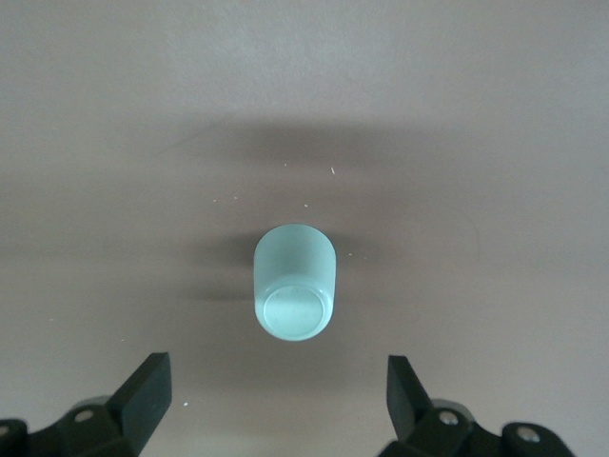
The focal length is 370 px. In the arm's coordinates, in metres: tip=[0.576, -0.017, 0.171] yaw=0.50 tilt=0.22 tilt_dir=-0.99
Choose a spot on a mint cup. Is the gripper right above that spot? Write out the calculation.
Mint cup: pixel (294, 295)
Going straight down, the gripper lands at: (287, 263)
Offset right in the image ≈ 0.005 m
Offset up in the image ≈ -0.016 m
Image right, in the arm's axes = (cos(yaw), sin(yaw)) = (cos(0.50), sin(0.50)) = (0.878, 0.479)
Image up, in the arm's axes = (-sin(yaw), cos(yaw)) = (-0.479, 0.878)
Move = offset right × image right + offset up × image up = 0.005 × (0.878, 0.479) + (-0.016) × (-0.479, 0.878) = (0.012, -0.012) m
Goal = tip + move = (0.576, -0.017) + (0.012, -0.012) = (0.588, -0.029) m
Distance to move = √(0.012² + (-0.012)²) = 0.017 m
Lined up (within 0.02 m)? 0.017 < 0.02, so yes
